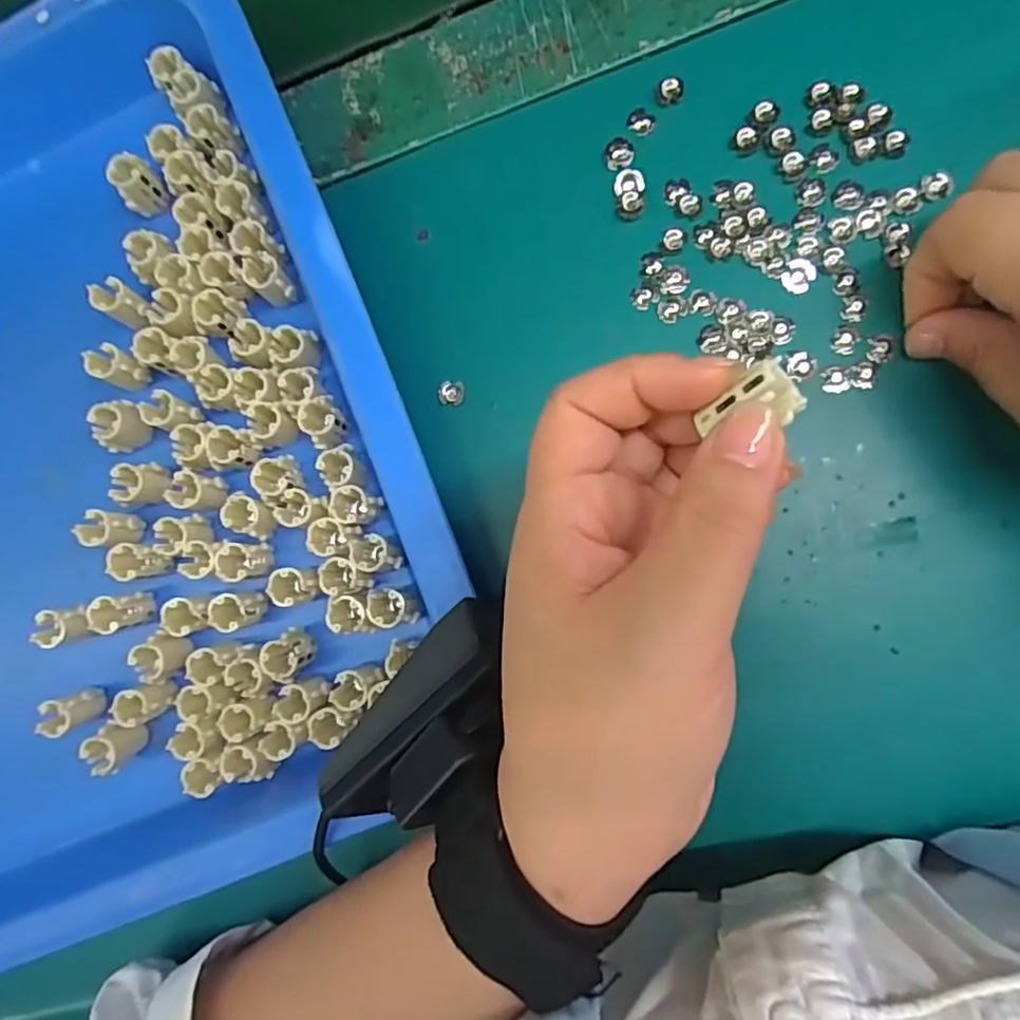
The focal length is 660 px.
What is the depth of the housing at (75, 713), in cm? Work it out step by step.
Endpoints: (35, 725), (107, 704)
Physical span: about 2.9 cm
Apparent span = sqrt((107 - 35)^2 + (725 - 704)^2) = 75 px
Depth = focal length * physical span / apparent span = 660 * 2.9 / 75 = 25.5 cm
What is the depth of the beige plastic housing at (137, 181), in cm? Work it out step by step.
Endpoints: (116, 154), (159, 214)
Physical span: about 3.0 cm
Apparent span = sqrt((159 - 116)^2 + (214 - 154)^2) = 74 px
Depth = focal length * physical span / apparent span = 660 * 3.0 / 74 = 26.8 cm
